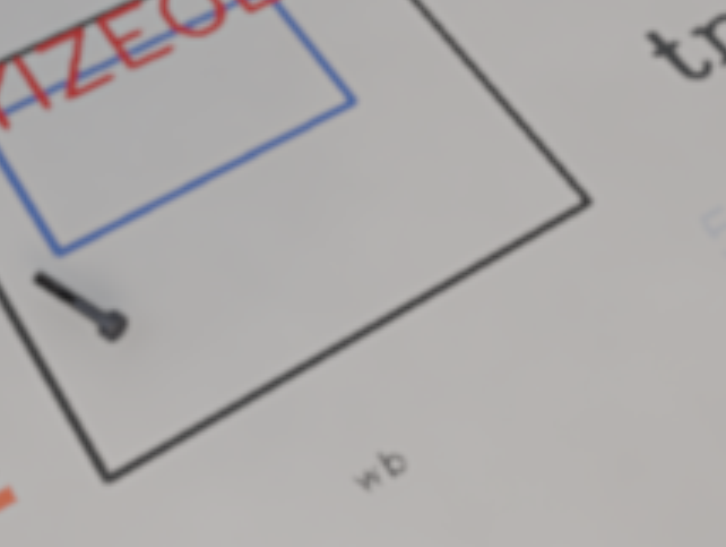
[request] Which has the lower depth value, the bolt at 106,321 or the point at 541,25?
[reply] That's the bolt at 106,321.
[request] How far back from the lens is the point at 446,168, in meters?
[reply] About 0.281 m.
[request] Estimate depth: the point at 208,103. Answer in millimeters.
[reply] That's 293 mm.
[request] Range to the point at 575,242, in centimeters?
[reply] About 26.9 cm.
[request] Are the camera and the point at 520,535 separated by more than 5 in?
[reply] Yes
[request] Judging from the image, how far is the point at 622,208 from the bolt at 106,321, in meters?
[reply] Straight line: 0.130 m.
